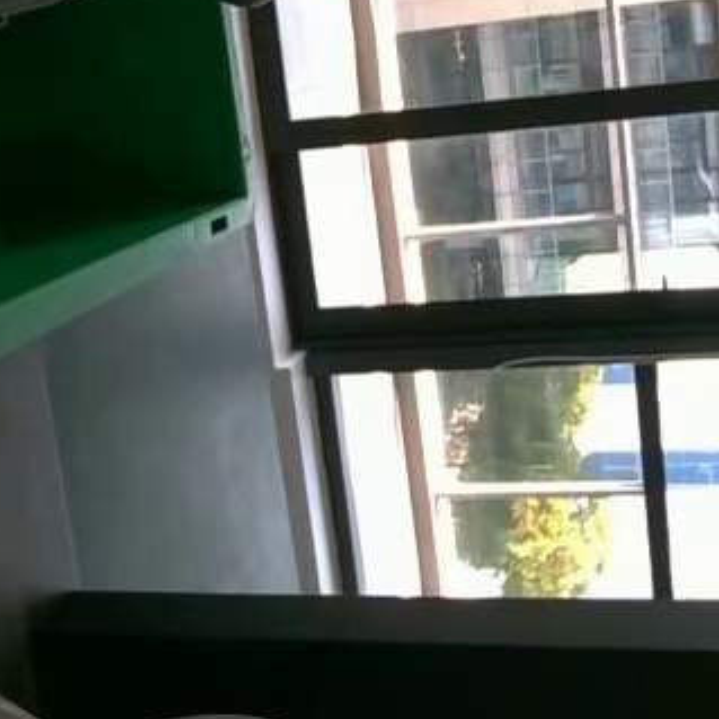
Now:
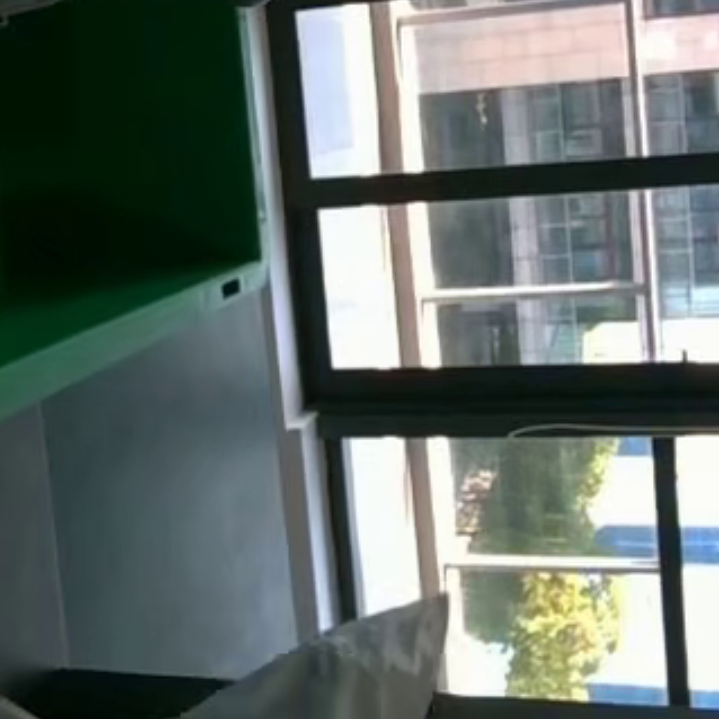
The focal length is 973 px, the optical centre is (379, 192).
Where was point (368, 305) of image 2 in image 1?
[352, 244]
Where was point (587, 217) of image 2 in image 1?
[567, 151]
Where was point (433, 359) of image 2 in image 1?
[418, 295]
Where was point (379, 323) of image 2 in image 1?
[364, 261]
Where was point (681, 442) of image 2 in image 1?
[663, 368]
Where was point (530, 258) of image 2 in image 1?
[512, 193]
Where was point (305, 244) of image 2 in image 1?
[287, 186]
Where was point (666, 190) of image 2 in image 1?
[644, 121]
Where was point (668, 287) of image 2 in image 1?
[648, 218]
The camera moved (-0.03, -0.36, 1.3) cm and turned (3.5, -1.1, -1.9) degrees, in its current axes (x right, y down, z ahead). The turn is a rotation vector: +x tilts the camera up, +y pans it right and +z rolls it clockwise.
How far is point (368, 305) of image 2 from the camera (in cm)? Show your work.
Same point in image 1: (352, 244)
Lens distortion: small
With the camera's turn undone = (352, 244) rotated by (-3.5, 1.1, 1.9) degrees = (368, 303)
Shift in y = 303 - 305 = -2 px, too small to triangulate
Depth by eye ≈ 269.8 cm
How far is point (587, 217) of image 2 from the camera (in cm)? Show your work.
Same point in image 1: (567, 151)
Lens distortion: small
With the camera's turn undone = (567, 151) rotated by (-3.5, 1.1, 1.9) degrees = (587, 217)
Shift in x = 587 - 587 = 0 px, too small to triangulate
Depth by eye ≈ 250.9 cm
